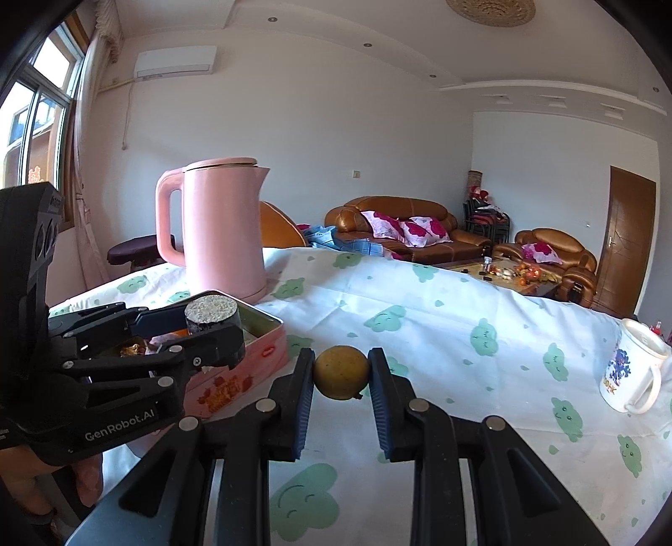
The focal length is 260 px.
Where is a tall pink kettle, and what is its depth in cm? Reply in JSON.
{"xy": [222, 256], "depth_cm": 35.3}
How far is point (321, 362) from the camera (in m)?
0.108
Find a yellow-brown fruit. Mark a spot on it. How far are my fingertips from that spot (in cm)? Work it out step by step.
Where the fingertips would meet: pixel (341, 360), depth ≈ 12.9 cm
Yellow-brown fruit: pixel (341, 366), depth ≈ 10.4 cm
Ahead = object depth − fingertip depth = 10.4 − 12.9 = -2.5 cm
Right of the fingertips ≈ 0.0 cm
Down from the fingertips ≈ -0.4 cm
Straight-line distance = √(ahead² + right² + down²) = √((-2.5)² + 0.0² + (-0.4)²) = 2.5 cm
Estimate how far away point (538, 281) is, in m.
1.592
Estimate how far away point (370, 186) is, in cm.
298.1
